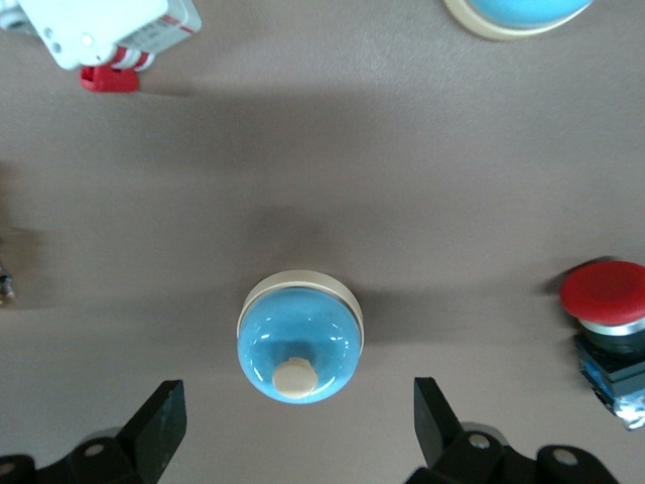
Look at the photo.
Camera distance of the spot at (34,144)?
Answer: Approx. 17.4 cm
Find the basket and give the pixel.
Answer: Not visible
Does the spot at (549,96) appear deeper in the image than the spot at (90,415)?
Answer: No
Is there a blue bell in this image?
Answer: Yes
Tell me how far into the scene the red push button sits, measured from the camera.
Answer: Approx. 16.4 cm
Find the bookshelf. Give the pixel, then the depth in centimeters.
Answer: No bookshelf visible
